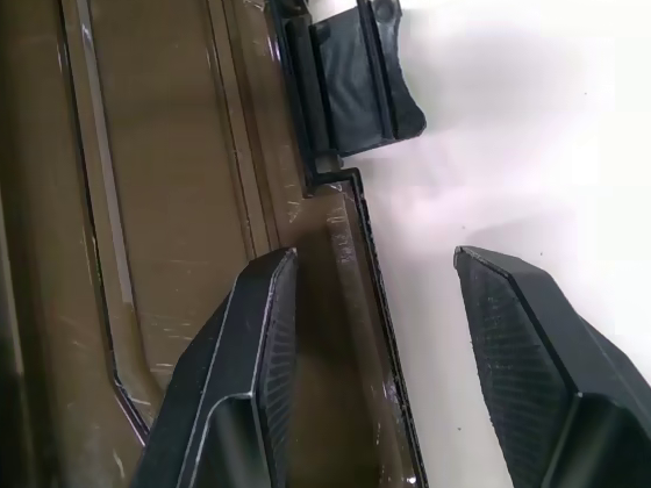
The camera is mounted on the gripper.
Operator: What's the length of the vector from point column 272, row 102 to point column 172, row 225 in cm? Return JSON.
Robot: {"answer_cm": 3.7}
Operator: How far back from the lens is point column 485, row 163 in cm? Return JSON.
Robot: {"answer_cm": 11.6}
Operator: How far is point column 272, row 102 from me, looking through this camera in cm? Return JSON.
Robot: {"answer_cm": 10.7}
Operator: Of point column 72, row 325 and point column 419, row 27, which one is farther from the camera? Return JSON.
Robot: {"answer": "point column 419, row 27"}
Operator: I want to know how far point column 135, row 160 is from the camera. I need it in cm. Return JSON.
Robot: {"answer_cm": 10.6}
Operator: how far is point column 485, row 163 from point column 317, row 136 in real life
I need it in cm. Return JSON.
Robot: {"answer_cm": 4.4}
